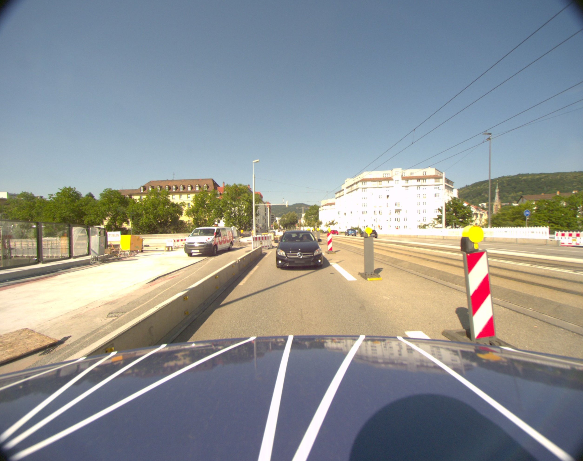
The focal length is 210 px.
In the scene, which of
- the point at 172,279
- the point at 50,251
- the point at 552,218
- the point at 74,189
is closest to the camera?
the point at 172,279

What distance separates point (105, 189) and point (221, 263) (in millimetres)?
83022

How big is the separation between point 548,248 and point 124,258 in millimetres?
29328

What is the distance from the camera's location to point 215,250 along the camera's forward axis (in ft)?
45.4

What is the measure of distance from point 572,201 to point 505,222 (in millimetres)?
15800

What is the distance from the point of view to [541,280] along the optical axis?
17.8 feet

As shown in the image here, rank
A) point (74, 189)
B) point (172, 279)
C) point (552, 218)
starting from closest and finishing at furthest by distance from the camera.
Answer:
point (172, 279), point (552, 218), point (74, 189)

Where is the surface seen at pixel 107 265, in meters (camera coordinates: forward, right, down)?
(11.21, -9.73, 1.86)

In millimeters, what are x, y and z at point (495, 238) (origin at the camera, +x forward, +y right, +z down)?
(20557, 19747, 752)

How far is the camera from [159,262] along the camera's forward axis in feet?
39.8

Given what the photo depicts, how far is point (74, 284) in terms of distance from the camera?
7.22 m

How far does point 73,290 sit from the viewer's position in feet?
21.2

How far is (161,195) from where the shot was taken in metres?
67.7

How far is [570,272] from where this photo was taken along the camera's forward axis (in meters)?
6.44

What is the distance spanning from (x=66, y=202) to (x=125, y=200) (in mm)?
16305

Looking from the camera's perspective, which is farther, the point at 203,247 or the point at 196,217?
the point at 196,217

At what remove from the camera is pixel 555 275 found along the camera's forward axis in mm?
5890

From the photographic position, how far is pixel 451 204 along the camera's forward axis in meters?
58.2

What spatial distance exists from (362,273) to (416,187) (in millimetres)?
82819

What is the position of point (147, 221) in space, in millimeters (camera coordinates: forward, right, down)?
(63906, -43384, -2592)

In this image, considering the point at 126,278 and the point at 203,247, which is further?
the point at 203,247

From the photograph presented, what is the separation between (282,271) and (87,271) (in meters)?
8.95

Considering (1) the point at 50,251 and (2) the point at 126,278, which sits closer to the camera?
(2) the point at 126,278
